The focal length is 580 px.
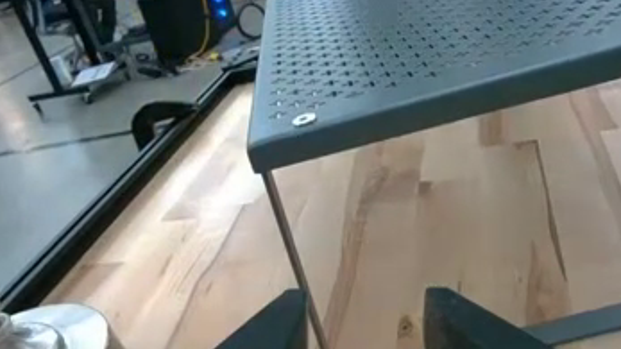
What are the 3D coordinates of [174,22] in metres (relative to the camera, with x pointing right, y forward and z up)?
(-1.031, 4.467, 1.147)

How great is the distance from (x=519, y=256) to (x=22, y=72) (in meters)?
5.768

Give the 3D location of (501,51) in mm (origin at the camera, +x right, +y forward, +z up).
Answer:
(76, 231, 49)

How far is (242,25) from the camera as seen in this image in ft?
16.488

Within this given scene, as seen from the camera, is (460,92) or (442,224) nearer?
(460,92)

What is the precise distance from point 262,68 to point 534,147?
0.234 m

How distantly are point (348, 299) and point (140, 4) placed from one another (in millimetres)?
4434

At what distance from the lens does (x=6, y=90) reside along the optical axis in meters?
5.140

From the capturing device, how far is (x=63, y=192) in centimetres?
305.0

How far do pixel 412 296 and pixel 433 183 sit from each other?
0.400ft

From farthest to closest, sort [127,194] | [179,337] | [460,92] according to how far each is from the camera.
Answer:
[127,194]
[179,337]
[460,92]

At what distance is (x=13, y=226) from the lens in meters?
2.826

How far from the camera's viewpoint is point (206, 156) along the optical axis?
586mm

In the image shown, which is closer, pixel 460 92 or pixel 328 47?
pixel 460 92

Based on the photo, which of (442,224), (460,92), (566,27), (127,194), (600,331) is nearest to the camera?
(460,92)

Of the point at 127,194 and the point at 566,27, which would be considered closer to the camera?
the point at 566,27

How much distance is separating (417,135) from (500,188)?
118 mm

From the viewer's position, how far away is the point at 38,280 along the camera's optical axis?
432 millimetres

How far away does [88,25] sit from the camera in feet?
14.847

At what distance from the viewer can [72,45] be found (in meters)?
5.091

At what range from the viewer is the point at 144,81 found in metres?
4.513

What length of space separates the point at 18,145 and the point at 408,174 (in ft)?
13.286

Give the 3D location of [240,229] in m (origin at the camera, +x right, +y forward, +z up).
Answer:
(-0.053, 0.441, -0.043)
